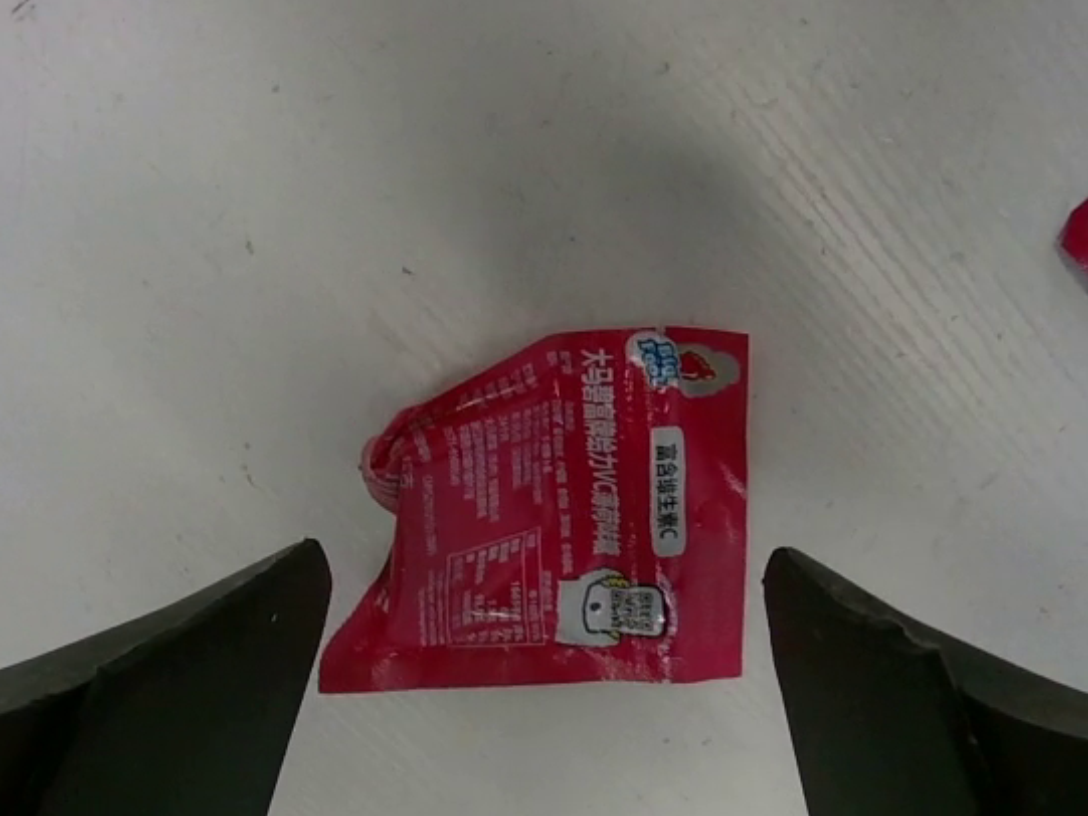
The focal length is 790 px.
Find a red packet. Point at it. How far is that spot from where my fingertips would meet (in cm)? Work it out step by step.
Where the fingertips would meet: at (544, 566), depth: about 14.9 cm
Red packet: at (566, 491), depth: about 18.2 cm
Ahead = object depth - fingertip depth = 18.2 - 14.9 = 3.3 cm
Right of the fingertips: about 0.4 cm
Down from the fingertips: about -1.4 cm
Total distance = sqrt(ahead^2 + right^2 + down^2) = sqrt(3.3^2 + 0.4^2 + (-1.4)^2) = 3.6 cm
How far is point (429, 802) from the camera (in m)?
0.227
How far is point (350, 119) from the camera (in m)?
0.167
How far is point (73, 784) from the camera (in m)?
0.076
